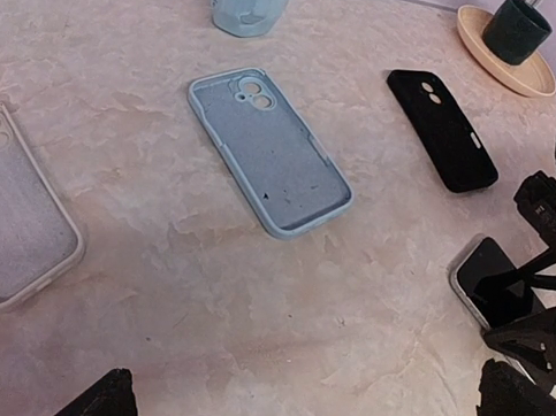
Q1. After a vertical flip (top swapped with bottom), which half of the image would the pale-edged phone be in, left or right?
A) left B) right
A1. B)

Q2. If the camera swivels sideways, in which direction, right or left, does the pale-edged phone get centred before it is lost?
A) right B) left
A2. A)

